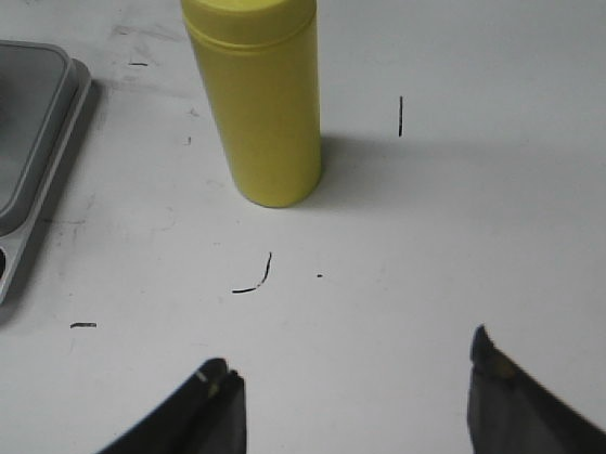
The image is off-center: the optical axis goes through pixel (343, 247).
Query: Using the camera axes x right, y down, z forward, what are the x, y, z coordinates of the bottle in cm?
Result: [-4.0, -9.0, 24.0]
